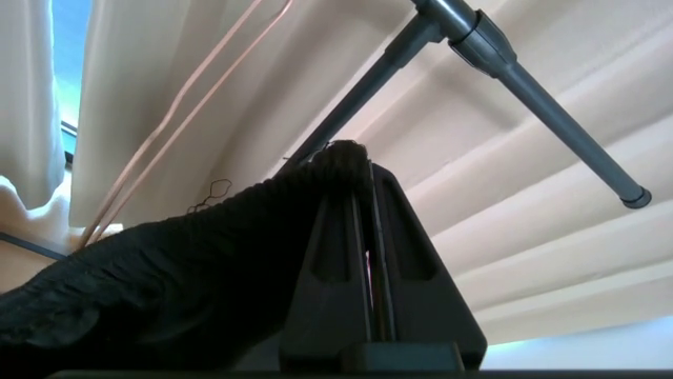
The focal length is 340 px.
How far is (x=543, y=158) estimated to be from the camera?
1.928 feet

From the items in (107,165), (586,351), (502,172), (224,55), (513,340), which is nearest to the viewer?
(224,55)

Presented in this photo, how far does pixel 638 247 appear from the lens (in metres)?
0.716

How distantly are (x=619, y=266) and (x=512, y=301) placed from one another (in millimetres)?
294

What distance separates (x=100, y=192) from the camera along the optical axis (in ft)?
3.092

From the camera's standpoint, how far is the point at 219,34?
51.5 centimetres

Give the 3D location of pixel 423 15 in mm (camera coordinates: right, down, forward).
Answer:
(70, -138, 269)

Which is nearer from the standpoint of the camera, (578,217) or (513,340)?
(578,217)

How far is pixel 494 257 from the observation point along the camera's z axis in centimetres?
84.1

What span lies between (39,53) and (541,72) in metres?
0.847

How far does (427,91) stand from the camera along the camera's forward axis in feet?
1.921

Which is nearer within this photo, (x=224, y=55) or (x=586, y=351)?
(x=224, y=55)

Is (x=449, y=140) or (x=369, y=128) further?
(x=369, y=128)

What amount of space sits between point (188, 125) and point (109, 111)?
155 mm

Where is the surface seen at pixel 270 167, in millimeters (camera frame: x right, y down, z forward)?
(-134, -49, 726)

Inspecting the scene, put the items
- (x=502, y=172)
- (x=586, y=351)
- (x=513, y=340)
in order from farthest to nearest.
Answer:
(x=513, y=340) > (x=586, y=351) > (x=502, y=172)

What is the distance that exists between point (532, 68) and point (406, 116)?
21.1cm

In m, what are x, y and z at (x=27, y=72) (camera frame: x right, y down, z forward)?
(-0.591, -0.229, 0.656)

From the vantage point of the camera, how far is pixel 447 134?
23.55 inches

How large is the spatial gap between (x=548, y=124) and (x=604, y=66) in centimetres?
22.8

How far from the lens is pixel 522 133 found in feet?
1.840

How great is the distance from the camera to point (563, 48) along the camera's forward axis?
18.11 inches
